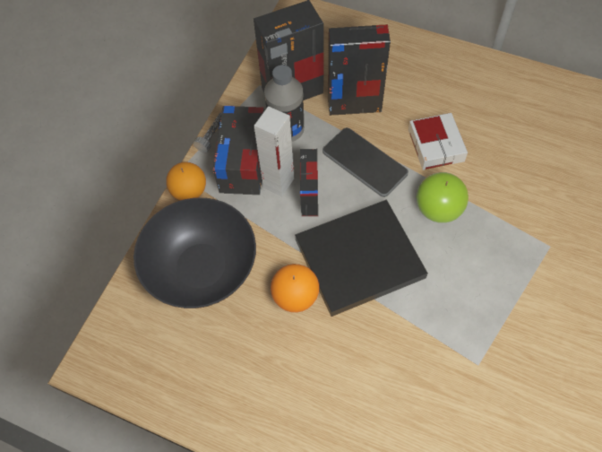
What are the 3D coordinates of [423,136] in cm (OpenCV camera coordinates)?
(20.5, -14.9, 111.7)

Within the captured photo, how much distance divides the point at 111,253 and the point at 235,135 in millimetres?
801

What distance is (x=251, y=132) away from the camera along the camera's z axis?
3.520 ft

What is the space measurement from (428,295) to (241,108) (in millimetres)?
427

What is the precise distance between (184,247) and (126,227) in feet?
2.516

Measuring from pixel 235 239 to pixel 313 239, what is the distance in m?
0.124

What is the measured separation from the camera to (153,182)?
1.836 metres

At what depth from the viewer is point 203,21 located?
2.117 m

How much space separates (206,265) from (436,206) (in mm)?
368

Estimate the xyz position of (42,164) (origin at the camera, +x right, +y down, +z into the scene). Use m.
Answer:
(-0.731, -0.174, 1.875)

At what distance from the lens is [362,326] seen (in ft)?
3.257

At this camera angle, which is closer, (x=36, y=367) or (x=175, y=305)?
(x=175, y=305)

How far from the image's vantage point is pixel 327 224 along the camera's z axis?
1.051 m

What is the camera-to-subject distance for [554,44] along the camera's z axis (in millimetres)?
2027

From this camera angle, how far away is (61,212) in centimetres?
179.9

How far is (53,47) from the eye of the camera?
2.082m

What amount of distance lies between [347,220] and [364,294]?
0.422ft

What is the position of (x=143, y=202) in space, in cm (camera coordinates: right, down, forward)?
(-42.8, -6.5, 180.7)

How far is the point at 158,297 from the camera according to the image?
96.6 centimetres
